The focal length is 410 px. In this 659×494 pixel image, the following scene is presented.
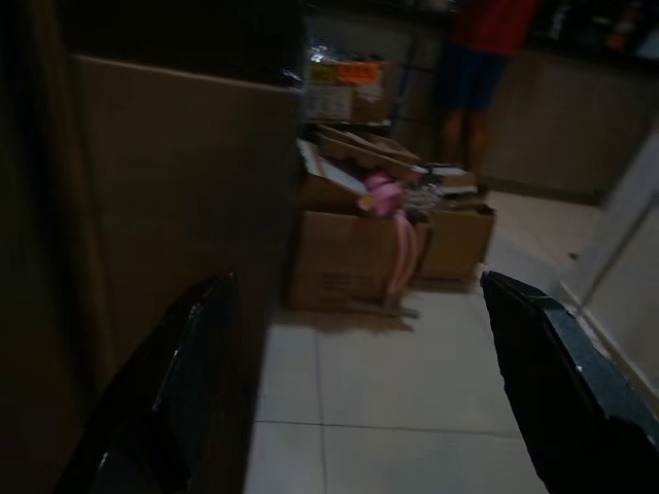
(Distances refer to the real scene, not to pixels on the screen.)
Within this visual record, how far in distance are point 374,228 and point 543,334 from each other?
954 mm

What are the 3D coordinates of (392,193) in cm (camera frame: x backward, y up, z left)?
(-103.7, 13.7, -15.4)

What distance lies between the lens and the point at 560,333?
7.6 cm

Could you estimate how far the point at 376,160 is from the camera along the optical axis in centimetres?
110.1

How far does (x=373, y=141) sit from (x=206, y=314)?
1.173 meters

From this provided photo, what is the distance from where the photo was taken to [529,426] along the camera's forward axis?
3.26 inches

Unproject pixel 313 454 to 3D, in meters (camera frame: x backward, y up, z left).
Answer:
(-0.837, -0.421, 0.037)

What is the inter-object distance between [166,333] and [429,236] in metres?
1.081

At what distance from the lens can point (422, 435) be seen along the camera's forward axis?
2.963 ft

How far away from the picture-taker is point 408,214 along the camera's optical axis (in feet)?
3.639

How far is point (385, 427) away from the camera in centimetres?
90.4

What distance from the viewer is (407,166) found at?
110.7 cm

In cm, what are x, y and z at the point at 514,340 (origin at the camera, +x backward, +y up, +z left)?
(-9.0, -2.0, -4.0)

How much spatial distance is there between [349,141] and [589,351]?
1078mm

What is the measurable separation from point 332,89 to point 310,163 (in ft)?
0.852

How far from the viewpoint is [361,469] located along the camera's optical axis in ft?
2.722

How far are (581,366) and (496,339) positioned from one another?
0.030 m

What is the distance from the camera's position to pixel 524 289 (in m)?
0.095
